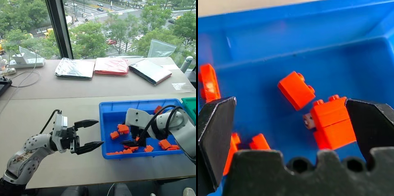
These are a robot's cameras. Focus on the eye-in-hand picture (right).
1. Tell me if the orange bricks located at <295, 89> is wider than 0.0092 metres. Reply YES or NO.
YES.
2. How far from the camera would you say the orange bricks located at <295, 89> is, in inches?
Looks like 6.1 inches.
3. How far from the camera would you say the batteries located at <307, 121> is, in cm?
Looks like 16.0 centimetres.
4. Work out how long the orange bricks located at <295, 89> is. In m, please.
0.030 metres, roughly.
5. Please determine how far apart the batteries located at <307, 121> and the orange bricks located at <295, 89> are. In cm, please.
Close to 3.1 centimetres.
